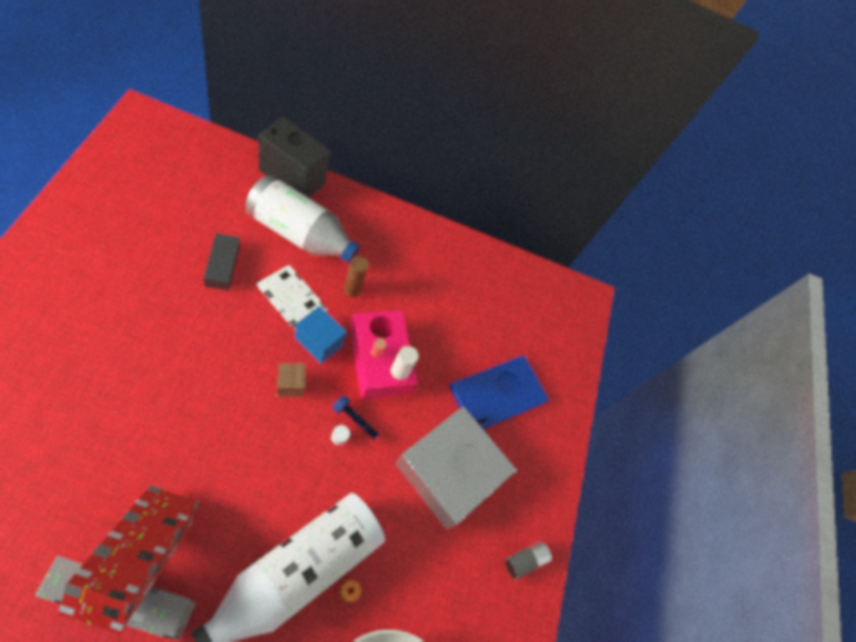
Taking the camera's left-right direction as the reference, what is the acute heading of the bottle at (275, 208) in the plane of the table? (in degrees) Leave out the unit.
30
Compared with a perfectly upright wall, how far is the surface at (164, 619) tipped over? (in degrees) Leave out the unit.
90
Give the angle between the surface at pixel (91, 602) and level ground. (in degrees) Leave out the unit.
46
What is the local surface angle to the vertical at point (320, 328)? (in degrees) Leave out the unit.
89
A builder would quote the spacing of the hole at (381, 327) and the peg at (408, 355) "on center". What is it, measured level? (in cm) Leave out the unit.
6.5
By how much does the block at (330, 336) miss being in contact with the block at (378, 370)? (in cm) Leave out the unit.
1.4
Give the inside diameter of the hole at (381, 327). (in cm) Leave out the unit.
3.3
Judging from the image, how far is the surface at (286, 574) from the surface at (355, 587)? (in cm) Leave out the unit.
8.8
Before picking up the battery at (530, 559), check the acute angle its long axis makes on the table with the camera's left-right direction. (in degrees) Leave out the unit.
25
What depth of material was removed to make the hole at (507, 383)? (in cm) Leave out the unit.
0.6
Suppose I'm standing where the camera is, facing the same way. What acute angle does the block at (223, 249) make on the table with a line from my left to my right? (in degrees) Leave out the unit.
87
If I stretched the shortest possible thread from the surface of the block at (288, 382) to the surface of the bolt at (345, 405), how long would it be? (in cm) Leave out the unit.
3.9
